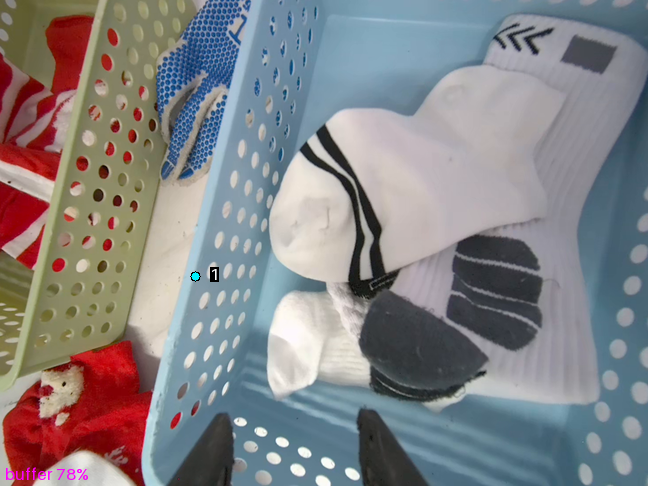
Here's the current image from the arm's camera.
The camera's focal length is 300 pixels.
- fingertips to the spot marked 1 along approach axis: 58 mm
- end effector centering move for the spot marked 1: 46 mm to the left, then 19 mm up
